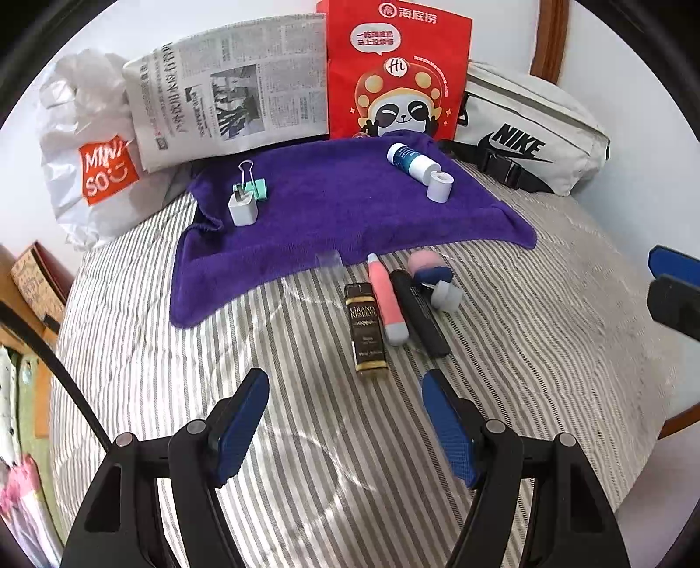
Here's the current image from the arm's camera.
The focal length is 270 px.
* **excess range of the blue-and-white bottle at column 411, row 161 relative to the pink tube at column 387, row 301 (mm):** 100
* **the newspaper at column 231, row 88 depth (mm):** 238
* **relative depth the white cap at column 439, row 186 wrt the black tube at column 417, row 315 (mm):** 84
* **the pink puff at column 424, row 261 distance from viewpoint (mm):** 224
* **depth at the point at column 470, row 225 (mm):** 248
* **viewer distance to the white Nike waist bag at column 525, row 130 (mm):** 304
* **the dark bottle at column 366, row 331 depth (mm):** 195
